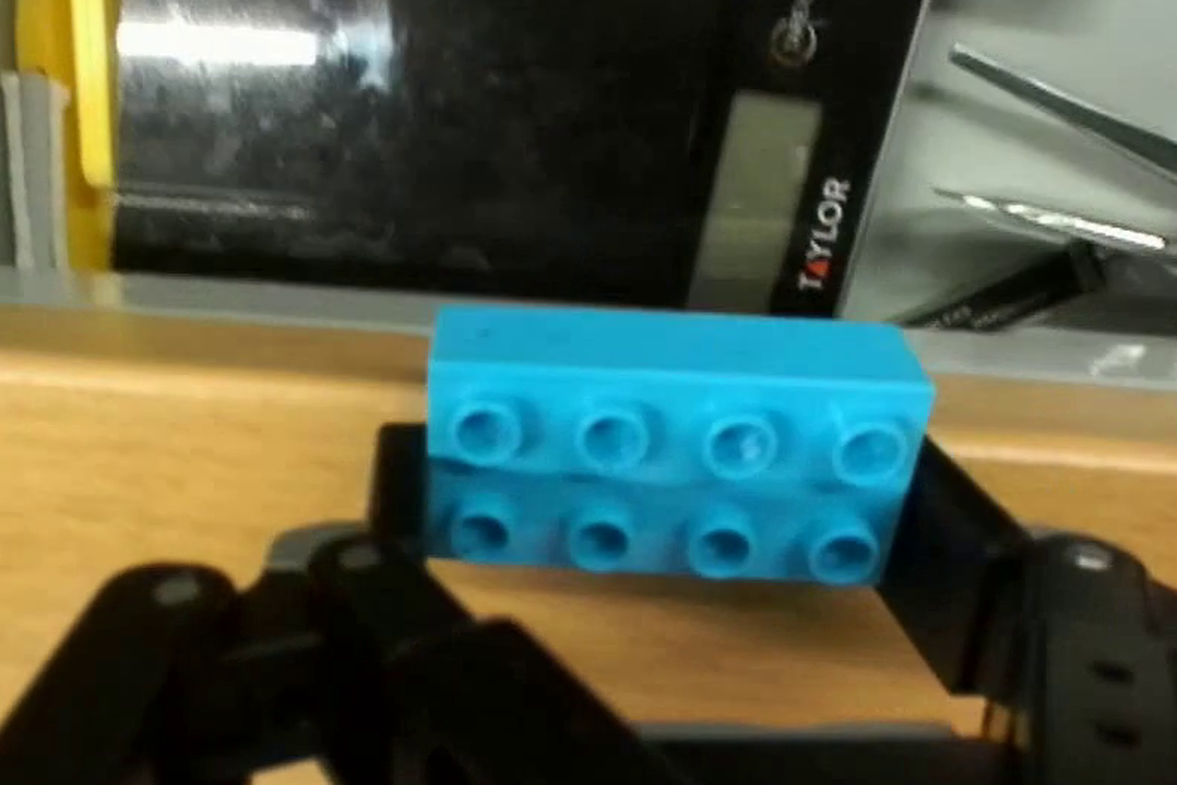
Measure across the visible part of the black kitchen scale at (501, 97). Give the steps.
True size ≈ 20.7 cm
Edges: (120, 73), (892, 113)
Apparent size = √((892 - 120)² + (113 - 73)²) = 773 px
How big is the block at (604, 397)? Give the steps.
True size ≈ 6.4 cm
Edges: (428, 388), (928, 415)
Apparent size = √((928 - 428)² + (415 - 388)²) = 501 px
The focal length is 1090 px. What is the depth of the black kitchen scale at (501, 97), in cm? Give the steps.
Distance = focal length × true size / apparent size = 1090 × 20.7 / 773 = 29.2 cm
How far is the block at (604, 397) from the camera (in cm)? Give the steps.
Distance = focal length × true size / apparent size = 1090 × 6.4 / 501 = 13.9 cm
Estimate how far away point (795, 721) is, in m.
0.193
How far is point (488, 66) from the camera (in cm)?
28.6
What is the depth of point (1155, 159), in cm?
29.8
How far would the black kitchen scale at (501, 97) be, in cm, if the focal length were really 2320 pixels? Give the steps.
Distance = focal length × true size / apparent size = 2320 × 20.7 / 773 = 62.1 cm
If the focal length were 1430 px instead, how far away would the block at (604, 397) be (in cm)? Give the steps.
Distance = focal length × true size / apparent size = 1430 × 6.4 / 501 = 18.3 cm
